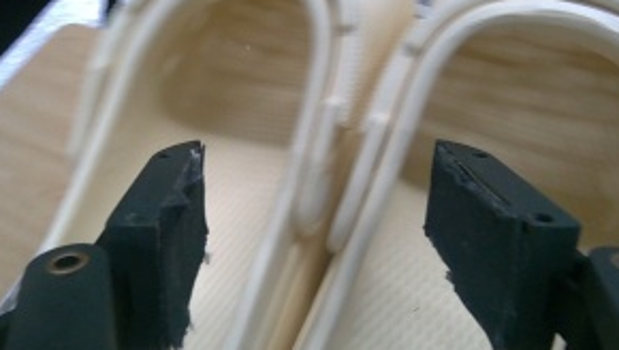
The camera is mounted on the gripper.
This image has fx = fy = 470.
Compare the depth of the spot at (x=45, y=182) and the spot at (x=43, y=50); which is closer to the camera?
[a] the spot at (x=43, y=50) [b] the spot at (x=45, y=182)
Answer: b
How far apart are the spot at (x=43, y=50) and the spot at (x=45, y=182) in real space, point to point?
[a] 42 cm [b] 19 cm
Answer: b
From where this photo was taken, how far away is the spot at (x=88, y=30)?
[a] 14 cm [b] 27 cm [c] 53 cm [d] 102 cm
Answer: c
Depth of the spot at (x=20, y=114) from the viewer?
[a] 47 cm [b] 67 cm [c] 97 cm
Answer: a
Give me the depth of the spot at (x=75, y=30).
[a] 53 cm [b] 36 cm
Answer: a
